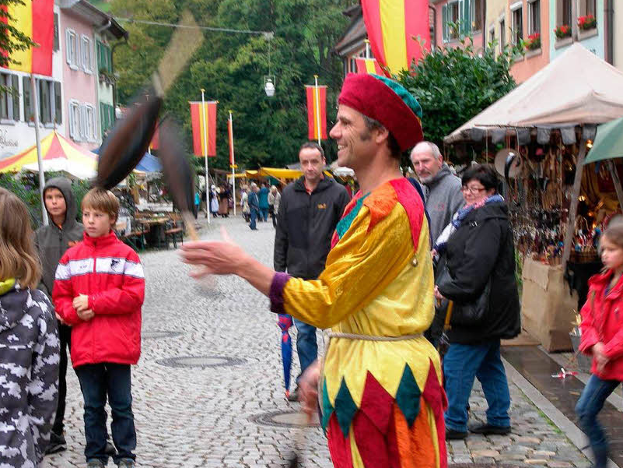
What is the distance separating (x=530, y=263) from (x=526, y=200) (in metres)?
2.95

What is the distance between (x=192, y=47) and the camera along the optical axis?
2995 millimetres

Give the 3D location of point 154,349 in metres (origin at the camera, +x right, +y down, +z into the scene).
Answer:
(-1.70, 1.25, 11.92)

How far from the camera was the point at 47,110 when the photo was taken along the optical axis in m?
40.6

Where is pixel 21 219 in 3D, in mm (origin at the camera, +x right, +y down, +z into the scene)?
(-972, -47, 3690)

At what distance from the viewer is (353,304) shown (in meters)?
3.31

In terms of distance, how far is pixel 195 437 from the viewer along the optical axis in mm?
7496

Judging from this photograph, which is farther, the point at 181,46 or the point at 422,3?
the point at 422,3

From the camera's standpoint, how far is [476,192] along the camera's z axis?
730 centimetres

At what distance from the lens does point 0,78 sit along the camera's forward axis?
36335 millimetres

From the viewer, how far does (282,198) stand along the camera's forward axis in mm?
8756

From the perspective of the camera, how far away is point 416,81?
54.8 ft

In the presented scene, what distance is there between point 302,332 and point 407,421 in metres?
5.06

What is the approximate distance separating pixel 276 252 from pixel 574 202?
4062 millimetres

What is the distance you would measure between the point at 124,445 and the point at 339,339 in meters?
3.07

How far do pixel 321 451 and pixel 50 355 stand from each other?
3551 mm

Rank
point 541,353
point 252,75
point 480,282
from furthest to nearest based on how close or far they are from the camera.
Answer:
1. point 252,75
2. point 541,353
3. point 480,282

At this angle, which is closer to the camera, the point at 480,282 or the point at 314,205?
the point at 480,282

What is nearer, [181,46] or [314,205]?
[181,46]

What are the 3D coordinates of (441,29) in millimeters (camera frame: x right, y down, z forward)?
(5148, -8076, 43985)

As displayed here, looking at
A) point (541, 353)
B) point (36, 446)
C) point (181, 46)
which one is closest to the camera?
point (181, 46)

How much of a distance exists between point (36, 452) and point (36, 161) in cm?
1841

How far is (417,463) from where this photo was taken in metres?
3.42
